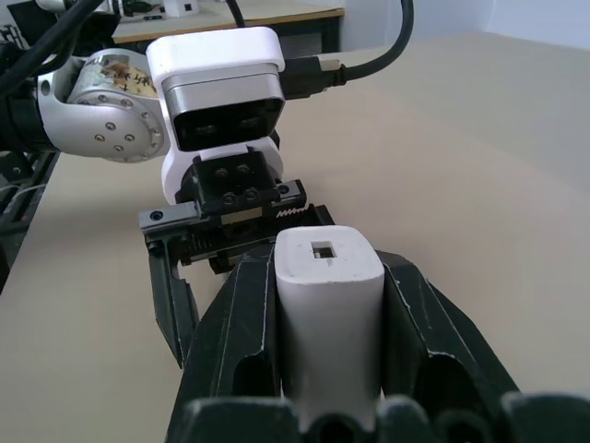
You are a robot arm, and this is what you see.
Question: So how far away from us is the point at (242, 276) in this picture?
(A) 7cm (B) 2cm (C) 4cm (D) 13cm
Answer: A

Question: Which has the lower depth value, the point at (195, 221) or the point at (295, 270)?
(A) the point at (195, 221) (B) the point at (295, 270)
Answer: B

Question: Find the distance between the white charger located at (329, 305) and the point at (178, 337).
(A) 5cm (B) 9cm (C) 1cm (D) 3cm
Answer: B

